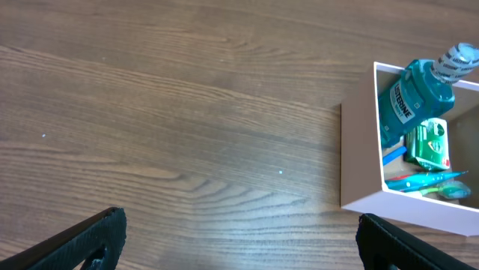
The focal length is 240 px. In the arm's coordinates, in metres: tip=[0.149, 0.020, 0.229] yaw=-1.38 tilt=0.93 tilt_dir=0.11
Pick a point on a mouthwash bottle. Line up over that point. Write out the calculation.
Mouthwash bottle: at (418, 98)
Spot straight below the gripper: (219, 247)
Error right in the image ≈ 0.225 m
Error up in the image ≈ 0.155 m
Image right, in the arm's axes = (cos(yaw), sin(yaw)) = (cos(-1.38), sin(-1.38)) = (0.190, -0.982)
Image up, in the arm's axes = (-sin(yaw), cos(yaw)) = (0.982, 0.190)
Move = error right · image right + error up · image up = 0.225 · (0.190, -0.982) + 0.155 · (0.982, 0.190) = (0.195, -0.192) m
New position = tip + move = (0.149, 0.020) + (0.195, -0.192) = (0.344, -0.172) m
Length of the move = √(0.195² + (-0.192)²) = 0.274 m
Lined up before the move (within 0.02 m)? 0.274 ≥ 0.02, so no
